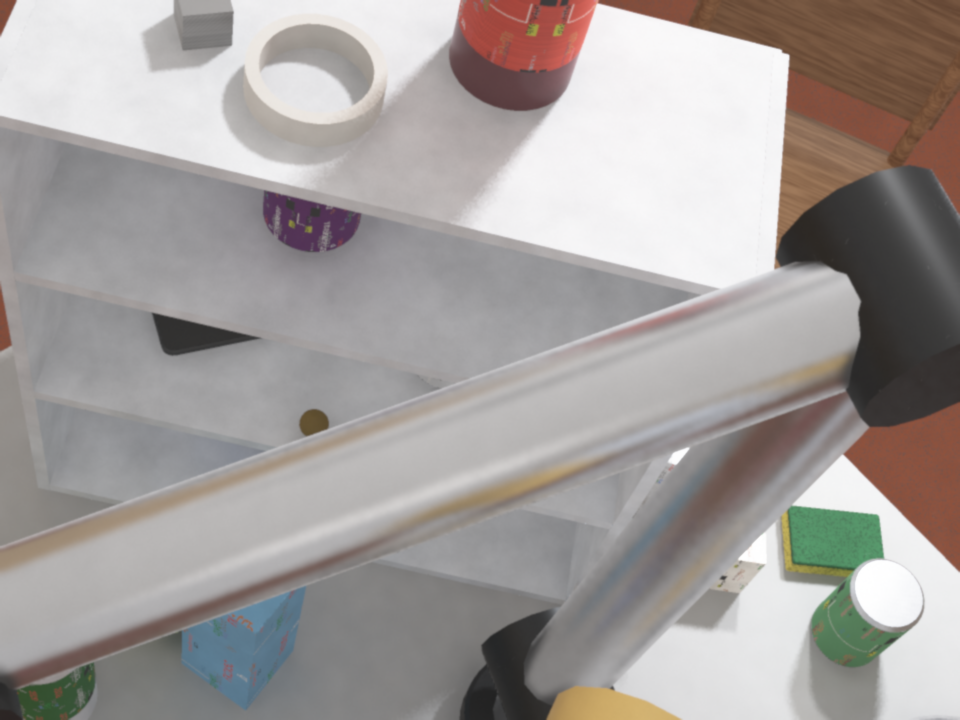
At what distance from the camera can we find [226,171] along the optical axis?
0.956 metres

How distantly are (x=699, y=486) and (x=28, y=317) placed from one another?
1.842 ft

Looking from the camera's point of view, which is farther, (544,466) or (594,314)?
(594,314)

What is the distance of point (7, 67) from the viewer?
0.964 m

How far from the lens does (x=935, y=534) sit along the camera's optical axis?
2629mm

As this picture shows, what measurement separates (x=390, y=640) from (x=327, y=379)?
0.890 feet

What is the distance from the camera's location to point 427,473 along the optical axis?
2.468 ft

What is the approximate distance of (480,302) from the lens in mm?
1160

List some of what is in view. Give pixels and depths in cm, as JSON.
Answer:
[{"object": "block", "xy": [204, 23], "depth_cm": 98.0}, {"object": "ball", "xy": [313, 422], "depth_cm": 126.3}]

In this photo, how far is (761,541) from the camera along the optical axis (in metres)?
1.444

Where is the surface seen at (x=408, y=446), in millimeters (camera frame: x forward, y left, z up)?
(755, 36, -44)

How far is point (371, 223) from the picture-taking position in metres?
1.180

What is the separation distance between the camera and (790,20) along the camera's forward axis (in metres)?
2.287

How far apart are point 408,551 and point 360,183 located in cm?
56.5

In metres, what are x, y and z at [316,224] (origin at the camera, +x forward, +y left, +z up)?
(1.117, 0.123, 0.102)

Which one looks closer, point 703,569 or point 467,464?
point 467,464

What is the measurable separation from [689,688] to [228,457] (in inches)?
19.77

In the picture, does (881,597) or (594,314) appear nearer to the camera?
(594,314)
